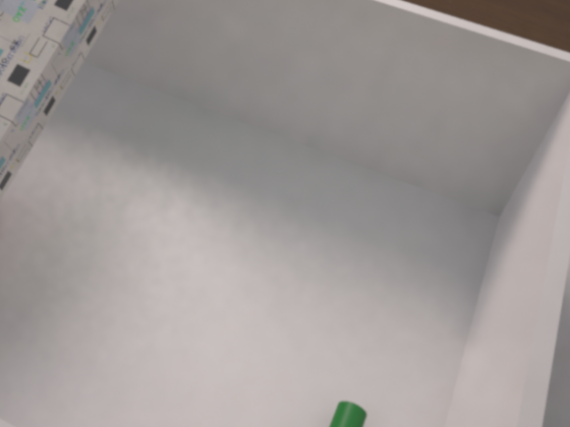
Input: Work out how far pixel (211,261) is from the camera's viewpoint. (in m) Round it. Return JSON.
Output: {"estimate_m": 0.55}
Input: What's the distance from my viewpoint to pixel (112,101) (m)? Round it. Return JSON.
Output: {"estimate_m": 0.65}
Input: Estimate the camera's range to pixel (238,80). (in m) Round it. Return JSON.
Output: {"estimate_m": 0.62}
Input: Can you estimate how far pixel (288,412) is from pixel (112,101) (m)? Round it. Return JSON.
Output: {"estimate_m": 0.34}
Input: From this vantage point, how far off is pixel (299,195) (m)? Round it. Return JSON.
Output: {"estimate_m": 0.61}
